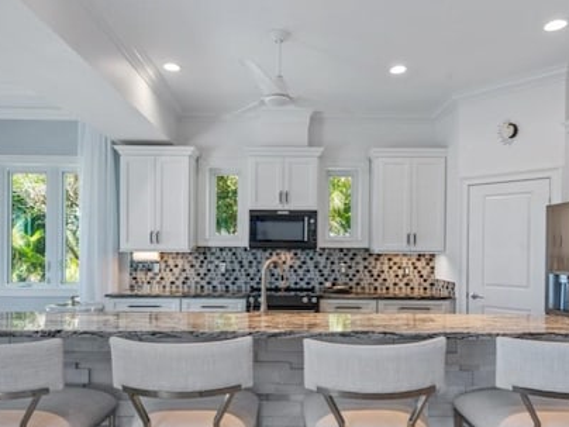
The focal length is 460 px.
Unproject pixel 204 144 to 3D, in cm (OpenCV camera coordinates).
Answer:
(-87, -73, 514)

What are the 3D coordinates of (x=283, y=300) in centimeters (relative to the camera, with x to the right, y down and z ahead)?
(-1, 87, 449)

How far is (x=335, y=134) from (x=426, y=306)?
2.06m

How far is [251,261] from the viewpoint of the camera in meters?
5.10

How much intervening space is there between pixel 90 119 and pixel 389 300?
319 centimetres

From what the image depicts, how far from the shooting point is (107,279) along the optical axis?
186 inches

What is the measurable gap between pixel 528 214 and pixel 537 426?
2724 millimetres

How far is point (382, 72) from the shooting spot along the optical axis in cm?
402

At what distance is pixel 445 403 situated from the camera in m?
2.08

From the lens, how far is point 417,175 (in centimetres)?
485

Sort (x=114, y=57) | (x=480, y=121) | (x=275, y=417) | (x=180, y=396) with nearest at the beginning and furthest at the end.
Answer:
(x=180, y=396) < (x=275, y=417) < (x=114, y=57) < (x=480, y=121)

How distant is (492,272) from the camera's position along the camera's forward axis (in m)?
4.13

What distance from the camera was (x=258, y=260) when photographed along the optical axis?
5.10m

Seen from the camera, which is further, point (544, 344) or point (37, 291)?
point (37, 291)

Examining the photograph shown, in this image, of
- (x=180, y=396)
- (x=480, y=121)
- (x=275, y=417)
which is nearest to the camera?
(x=180, y=396)

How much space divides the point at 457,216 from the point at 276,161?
1877 mm

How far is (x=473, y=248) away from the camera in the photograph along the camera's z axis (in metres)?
4.26

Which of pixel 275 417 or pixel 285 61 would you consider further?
pixel 285 61

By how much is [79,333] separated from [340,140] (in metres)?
3.86

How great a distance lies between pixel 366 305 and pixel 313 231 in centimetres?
92

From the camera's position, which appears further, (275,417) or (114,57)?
(114,57)

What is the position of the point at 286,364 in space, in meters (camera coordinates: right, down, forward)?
(0.01, 0.70, 2.08)

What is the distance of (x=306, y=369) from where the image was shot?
64.4 inches
